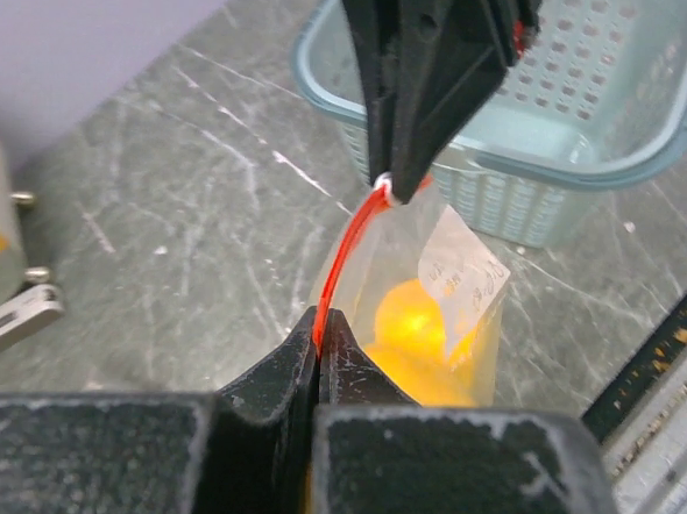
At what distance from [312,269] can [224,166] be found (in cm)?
18.6

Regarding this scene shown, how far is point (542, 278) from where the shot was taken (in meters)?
0.44

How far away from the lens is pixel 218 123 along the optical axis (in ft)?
1.95

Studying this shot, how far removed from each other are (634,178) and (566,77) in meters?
0.21

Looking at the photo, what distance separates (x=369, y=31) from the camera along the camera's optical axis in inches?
7.43

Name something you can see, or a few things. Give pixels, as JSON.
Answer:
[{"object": "red zipper", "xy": [345, 254]}]

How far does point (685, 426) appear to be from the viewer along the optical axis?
36.8cm

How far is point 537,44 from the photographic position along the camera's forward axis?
0.43m

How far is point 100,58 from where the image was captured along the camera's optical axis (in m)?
0.62

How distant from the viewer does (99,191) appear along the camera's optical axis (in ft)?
1.92

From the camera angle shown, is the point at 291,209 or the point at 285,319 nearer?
the point at 285,319

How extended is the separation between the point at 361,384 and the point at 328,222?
42.7 cm

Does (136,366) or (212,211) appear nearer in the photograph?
(136,366)

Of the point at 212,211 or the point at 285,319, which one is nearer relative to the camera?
the point at 285,319

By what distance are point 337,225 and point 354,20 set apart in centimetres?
32.0

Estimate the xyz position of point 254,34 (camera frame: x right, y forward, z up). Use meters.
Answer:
(-0.127, 0.650, 0.318)

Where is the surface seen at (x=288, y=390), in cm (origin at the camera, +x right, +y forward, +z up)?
(-1.0, 8.1, -2.4)

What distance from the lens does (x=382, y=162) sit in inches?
8.71
